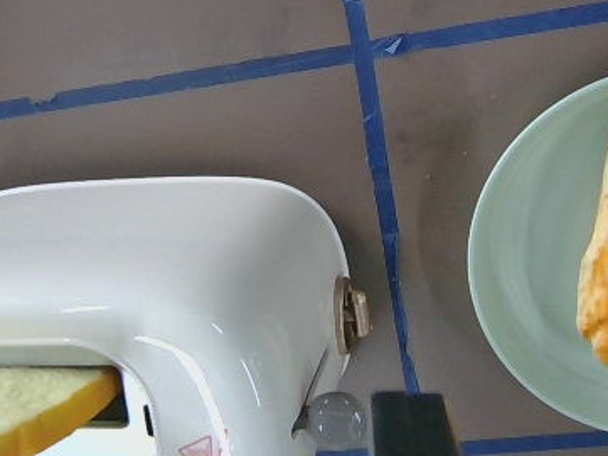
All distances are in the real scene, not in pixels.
distance from pixel 544,261 to pixel 362,44 - 15.2 centimeters
viewer distance to pixel 480,355 - 44.7 centimeters
depth to pixel 544,261 - 41.5 centimeters
depth to pixel 435,263 - 43.3 centimeters
further back: pixel 83,443 or pixel 362,44 - pixel 362,44
proximity winner pixel 445,246 vs pixel 9,396 - pixel 9,396
distance pixel 445,246 to pixel 480,355 - 6.9 centimeters
3D dist pixel 435,263 to pixel 83,443 - 20.6 centimeters
